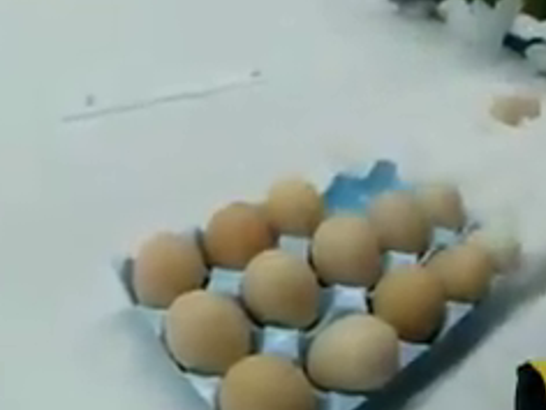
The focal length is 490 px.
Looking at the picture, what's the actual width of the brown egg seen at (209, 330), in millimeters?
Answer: Something like 41 millimeters.
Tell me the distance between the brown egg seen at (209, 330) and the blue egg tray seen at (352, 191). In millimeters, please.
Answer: Around 184 millimeters.
